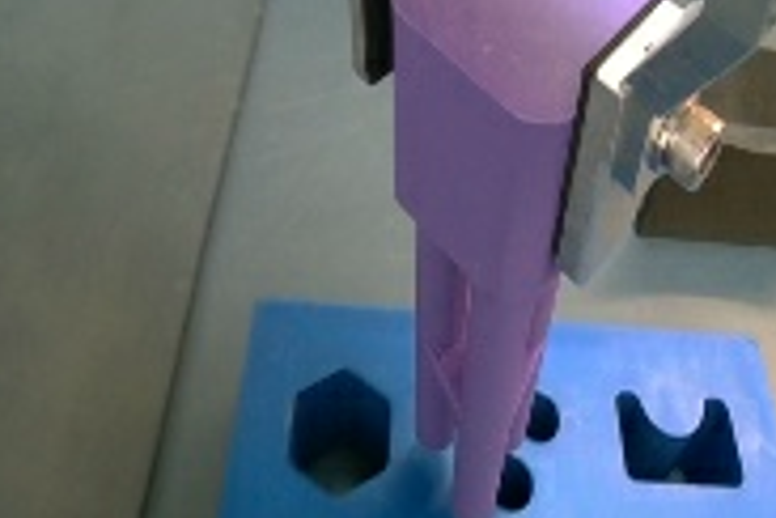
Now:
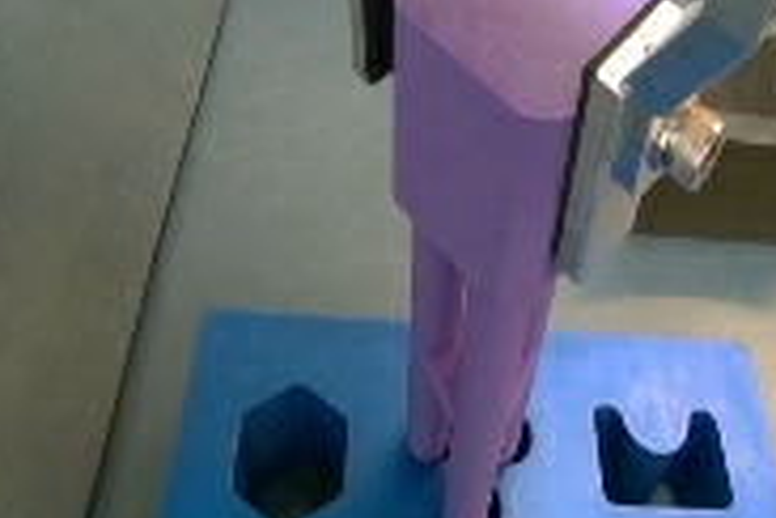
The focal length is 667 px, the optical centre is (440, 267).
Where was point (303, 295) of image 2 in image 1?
[339, 289]
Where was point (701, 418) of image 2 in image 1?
[714, 405]
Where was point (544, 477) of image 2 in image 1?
[571, 456]
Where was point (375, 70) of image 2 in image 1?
on the gripper
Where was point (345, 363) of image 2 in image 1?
[387, 350]
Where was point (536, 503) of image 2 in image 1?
[564, 478]
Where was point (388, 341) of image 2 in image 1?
hidden
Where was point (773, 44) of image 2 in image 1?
out of view
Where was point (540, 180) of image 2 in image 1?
moved
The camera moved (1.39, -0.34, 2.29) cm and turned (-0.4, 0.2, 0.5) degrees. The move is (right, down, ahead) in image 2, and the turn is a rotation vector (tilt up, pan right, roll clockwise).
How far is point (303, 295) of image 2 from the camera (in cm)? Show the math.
Same point in image 1: (339, 289)
Lens distortion: small
Corrected for the turn = (339, 289) rotated by (0.4, -0.2, -0.5) degrees = (337, 285)
Disparity in x = 337 - 303 = 34 px
Pixels from centre = 337 - 440 = -103 px
Depth = (focal length × move right - pixels from centre × move ahead) / disparity = (667 × 1.39 - (-103) × 2.29) / 34 = (927.13 - (-235.87)) / 34 = 1163 / 34 = 34.2 cm
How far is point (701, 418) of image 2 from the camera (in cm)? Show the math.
Same point in image 1: (714, 405)
Lens distortion: small, but non-square pixels can throw off triangulation
Depth ≈ 26.7 cm
